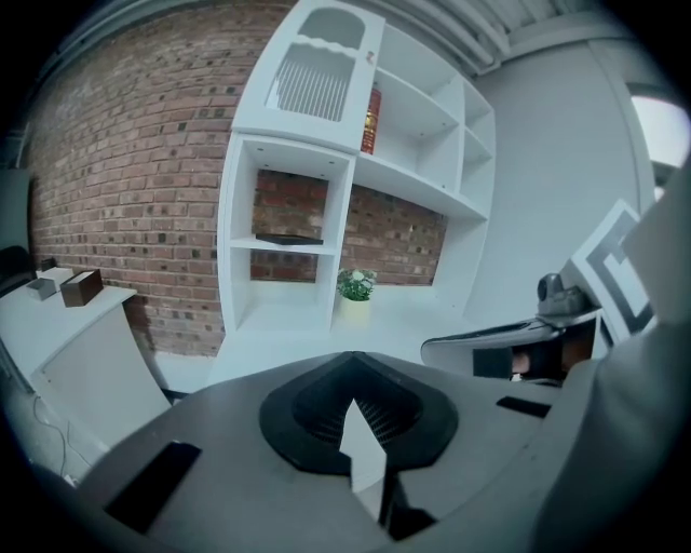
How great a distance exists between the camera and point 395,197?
73.9cm

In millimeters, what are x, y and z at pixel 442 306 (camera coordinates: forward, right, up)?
(827, 518, -173)

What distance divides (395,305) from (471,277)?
0.409 m

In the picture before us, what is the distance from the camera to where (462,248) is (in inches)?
29.21

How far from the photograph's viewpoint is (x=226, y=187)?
0.275m

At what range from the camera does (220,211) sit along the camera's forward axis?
11.25 inches

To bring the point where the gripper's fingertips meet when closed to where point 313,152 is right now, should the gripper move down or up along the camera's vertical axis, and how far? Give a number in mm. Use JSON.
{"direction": "up", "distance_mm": 345}

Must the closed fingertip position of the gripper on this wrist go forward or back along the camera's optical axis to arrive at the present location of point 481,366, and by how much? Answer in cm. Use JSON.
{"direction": "back", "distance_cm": 3.0}

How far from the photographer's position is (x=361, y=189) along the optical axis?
2.207ft

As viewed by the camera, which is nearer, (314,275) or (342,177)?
(342,177)

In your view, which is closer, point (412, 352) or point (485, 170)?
point (412, 352)

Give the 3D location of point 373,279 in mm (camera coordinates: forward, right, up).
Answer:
(616, 91, -15)

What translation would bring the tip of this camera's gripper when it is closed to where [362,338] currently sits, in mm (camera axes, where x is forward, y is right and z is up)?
(366, 32, -140)

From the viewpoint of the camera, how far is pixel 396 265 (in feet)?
2.835

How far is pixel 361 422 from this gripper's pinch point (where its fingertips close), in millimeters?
242

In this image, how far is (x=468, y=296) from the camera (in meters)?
0.709

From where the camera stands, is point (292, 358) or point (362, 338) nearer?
point (292, 358)

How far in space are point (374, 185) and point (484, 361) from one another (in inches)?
25.20

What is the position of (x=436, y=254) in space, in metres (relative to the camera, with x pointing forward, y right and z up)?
(0.952, 0.553, 0.132)

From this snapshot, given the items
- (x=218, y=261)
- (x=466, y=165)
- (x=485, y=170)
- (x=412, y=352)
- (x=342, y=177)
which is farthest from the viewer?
(x=466, y=165)

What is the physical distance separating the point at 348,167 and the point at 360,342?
1.554ft

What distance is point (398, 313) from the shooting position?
2.224ft

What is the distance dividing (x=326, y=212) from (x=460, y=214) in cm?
64.6

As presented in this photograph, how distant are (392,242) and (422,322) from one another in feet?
1.369

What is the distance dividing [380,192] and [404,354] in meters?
0.677

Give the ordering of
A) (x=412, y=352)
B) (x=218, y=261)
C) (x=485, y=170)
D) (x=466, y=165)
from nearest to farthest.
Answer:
(x=218, y=261)
(x=412, y=352)
(x=485, y=170)
(x=466, y=165)

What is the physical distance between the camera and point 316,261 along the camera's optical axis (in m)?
0.706
